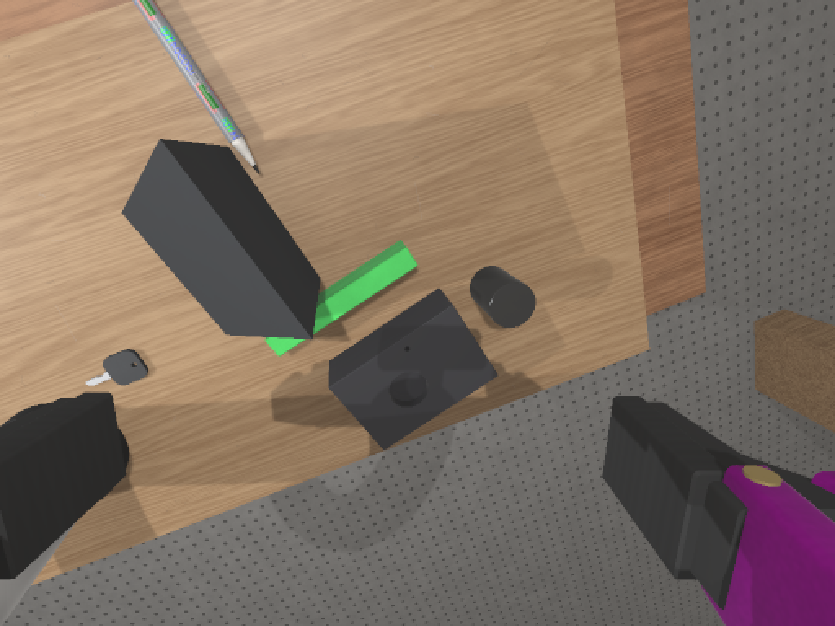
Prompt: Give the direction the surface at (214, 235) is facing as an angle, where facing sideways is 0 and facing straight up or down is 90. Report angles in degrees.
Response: 36

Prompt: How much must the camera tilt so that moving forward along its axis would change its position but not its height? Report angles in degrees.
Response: 67

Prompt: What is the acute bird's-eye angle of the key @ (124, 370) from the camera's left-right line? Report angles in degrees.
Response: 20

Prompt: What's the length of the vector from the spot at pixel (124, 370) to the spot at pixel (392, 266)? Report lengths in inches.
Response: 8.6

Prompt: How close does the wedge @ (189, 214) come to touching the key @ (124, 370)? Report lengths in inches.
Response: 2.4

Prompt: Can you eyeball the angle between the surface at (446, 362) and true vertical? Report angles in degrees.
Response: 90

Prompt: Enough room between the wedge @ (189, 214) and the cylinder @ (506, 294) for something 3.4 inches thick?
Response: Yes

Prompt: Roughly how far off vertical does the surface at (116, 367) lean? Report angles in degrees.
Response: 89

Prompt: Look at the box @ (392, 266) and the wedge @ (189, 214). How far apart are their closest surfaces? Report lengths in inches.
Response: 0.4

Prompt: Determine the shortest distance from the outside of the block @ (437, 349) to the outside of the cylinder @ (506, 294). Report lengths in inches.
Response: 0.7

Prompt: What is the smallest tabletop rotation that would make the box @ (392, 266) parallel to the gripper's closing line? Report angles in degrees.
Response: 33

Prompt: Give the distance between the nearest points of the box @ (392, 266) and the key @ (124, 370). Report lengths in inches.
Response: 3.9

